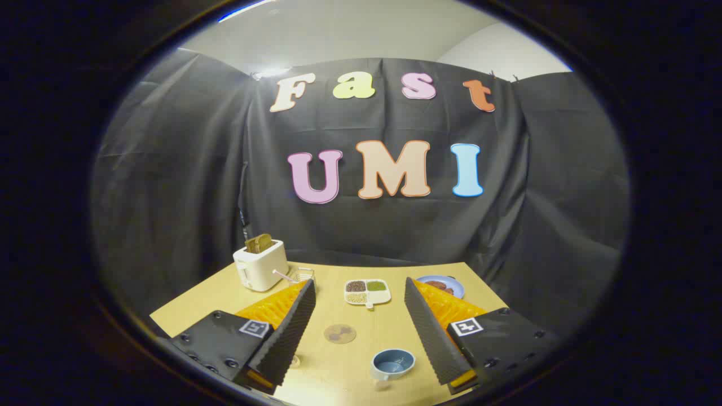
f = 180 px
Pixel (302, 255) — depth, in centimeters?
approx. 94.9 cm
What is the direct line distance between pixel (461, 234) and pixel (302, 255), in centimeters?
approx. 86.2 cm
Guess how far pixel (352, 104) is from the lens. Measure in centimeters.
approx. 82.9 cm
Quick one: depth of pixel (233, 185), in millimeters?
approx. 831 mm
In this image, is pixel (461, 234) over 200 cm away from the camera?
no
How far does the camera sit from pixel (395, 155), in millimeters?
approx. 845 mm
